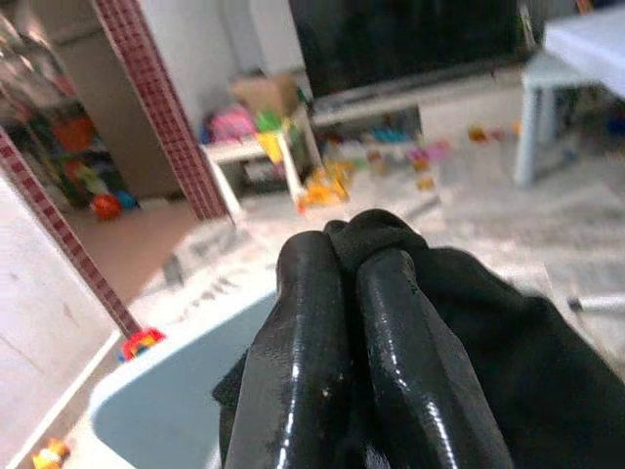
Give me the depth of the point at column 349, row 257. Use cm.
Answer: 8.1 cm
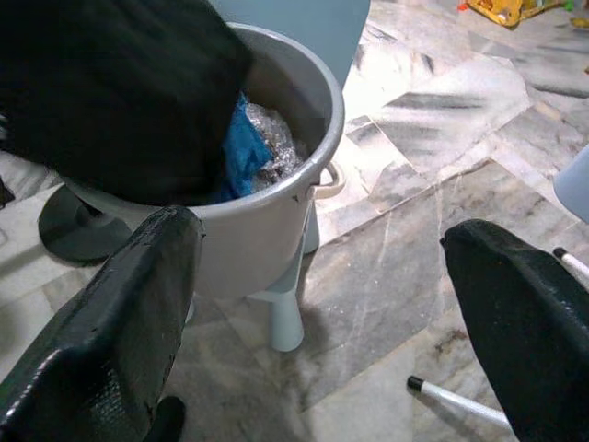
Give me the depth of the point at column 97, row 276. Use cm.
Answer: 6.7 cm
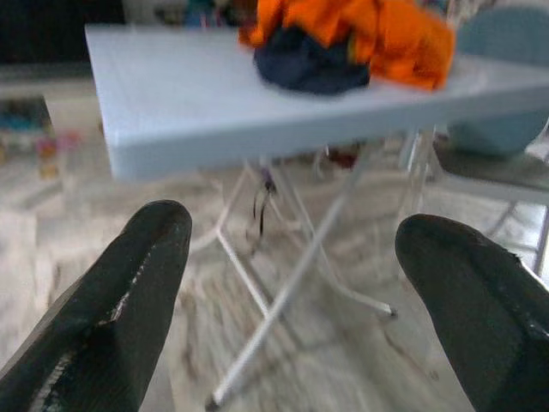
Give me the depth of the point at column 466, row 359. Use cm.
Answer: 7.3 cm
